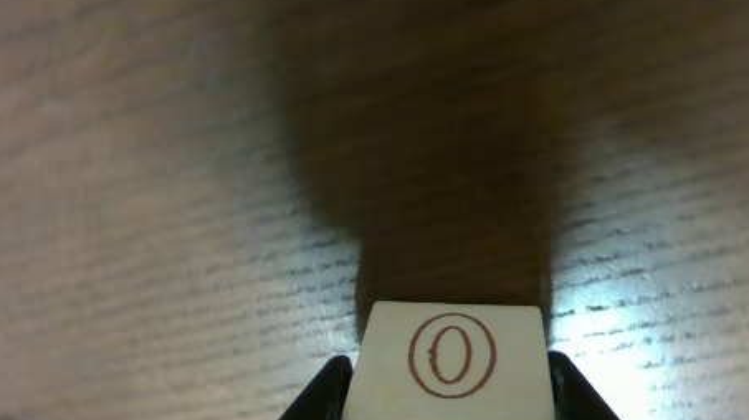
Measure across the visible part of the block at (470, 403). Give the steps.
True span ≈ 3.0 cm
Opposite edges: (346, 403), (553, 403)
Span in the image = 553 − 346 = 207 px
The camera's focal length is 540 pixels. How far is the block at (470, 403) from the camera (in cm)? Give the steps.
Depth = focal length × true span / span in the image = 540 × 3.0 / 207 = 7.8 cm
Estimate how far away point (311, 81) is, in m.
0.086
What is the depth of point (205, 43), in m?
0.084
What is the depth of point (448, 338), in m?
0.090
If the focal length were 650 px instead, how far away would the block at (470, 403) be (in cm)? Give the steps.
Depth = focal length × true span / span in the image = 650 × 3.0 / 207 = 9.4 cm
